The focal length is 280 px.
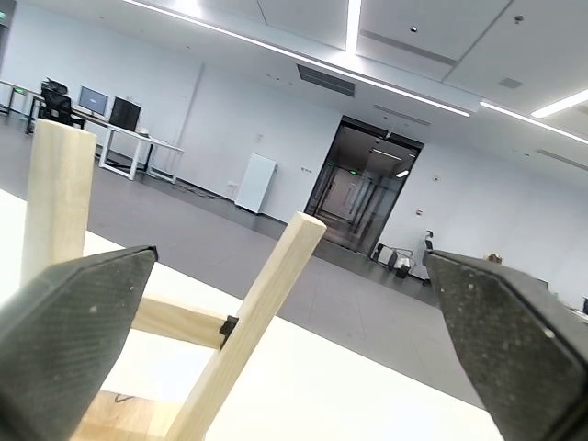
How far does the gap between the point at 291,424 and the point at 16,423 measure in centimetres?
31.2

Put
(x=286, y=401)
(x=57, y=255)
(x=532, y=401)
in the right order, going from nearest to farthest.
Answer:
(x=532, y=401) → (x=57, y=255) → (x=286, y=401)

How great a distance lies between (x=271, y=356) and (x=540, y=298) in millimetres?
392

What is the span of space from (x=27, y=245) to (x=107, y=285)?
119mm

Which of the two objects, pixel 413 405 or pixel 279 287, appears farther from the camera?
pixel 413 405

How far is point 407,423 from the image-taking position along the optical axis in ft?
1.252

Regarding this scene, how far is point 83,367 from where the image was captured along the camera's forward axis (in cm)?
7.4

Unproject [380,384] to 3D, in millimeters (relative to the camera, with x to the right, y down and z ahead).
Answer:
(139, 234, 442)

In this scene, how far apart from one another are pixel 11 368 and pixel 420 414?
1.605ft

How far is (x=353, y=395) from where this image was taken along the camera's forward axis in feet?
1.295

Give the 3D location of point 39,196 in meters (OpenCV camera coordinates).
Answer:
(-0.130, -0.021, 0.143)

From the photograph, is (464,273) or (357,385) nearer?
(464,273)

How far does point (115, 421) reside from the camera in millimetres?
236

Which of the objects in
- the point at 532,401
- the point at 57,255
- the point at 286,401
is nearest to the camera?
the point at 532,401

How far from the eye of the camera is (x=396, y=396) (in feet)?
1.404

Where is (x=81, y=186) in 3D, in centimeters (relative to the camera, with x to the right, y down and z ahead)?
(-11.3, -2.7, 15.0)

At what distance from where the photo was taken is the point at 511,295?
0.066m

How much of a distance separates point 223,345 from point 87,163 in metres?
0.134

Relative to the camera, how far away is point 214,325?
190 millimetres

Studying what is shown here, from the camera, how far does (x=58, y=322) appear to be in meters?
0.066

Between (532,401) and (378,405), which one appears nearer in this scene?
(532,401)

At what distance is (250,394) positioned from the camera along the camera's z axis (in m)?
0.333
